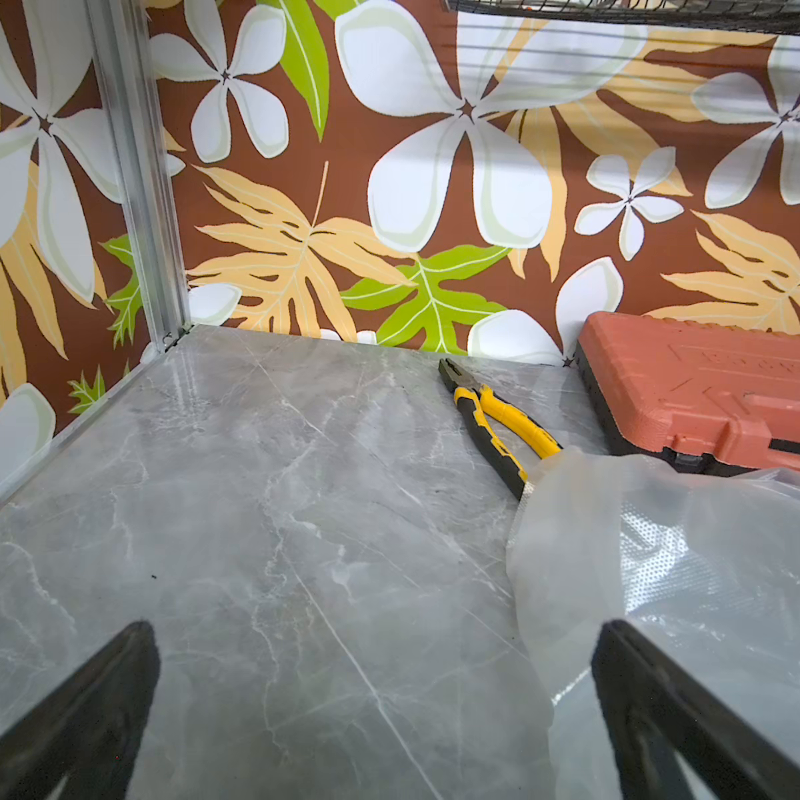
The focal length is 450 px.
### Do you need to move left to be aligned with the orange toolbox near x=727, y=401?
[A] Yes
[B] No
[B]

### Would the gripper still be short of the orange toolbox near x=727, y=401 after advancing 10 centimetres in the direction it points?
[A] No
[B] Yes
[B]

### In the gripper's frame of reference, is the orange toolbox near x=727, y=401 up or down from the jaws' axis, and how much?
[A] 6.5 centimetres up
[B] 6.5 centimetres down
[B]

